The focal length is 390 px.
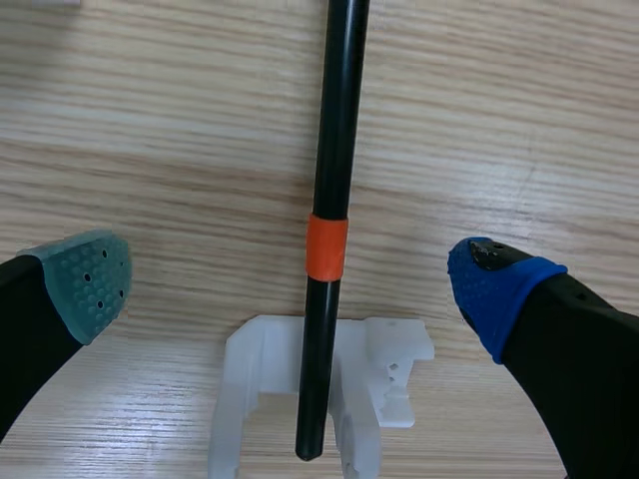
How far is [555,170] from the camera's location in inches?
6.10

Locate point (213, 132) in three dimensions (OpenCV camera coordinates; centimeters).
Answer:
(-4.0, -3.7, 13.7)

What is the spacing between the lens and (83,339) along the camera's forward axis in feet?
0.318

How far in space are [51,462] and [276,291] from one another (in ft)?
0.508

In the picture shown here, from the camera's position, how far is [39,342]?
0.279 feet

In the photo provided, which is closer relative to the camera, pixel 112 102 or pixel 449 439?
pixel 112 102

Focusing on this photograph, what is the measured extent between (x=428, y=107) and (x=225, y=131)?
0.073 metres

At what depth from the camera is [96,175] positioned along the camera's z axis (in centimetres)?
14.0

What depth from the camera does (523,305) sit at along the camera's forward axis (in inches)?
3.34

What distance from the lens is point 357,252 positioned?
0.163m

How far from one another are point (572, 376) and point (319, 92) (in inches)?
4.32

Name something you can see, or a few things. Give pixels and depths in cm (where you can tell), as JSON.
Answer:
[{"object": "cylindrical charging rod", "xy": [336, 149], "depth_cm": 11.8}, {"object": "white plastic cradle", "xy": [390, 371]}]

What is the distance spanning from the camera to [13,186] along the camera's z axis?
139 millimetres

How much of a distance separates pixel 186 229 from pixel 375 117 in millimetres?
83

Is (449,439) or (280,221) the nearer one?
(280,221)

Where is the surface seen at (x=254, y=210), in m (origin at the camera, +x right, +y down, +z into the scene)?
(-0.028, -0.011, 0.151)

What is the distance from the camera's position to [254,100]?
0.134 metres

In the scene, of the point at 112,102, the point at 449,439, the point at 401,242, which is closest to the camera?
the point at 112,102
